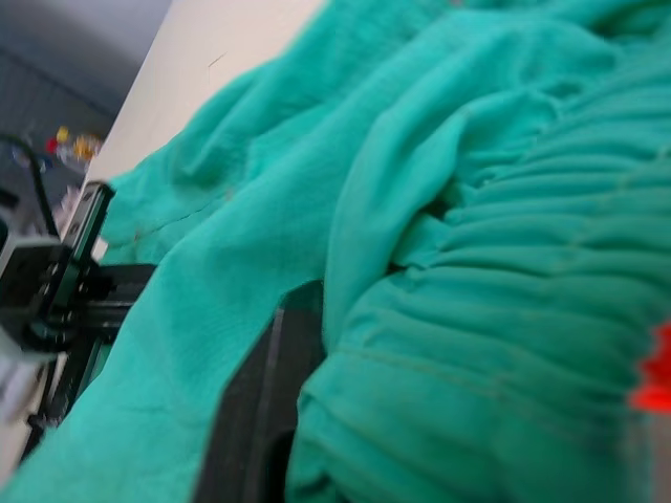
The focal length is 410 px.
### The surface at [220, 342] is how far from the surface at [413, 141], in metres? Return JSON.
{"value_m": 0.063}

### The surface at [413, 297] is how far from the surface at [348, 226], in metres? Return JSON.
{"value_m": 0.017}

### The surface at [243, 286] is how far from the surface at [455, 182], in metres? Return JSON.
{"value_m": 0.055}

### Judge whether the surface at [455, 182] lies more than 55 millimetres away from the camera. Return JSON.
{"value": true}

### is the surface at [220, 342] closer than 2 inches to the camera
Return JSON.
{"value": false}

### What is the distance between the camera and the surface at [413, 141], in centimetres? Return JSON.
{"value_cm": 7.4}

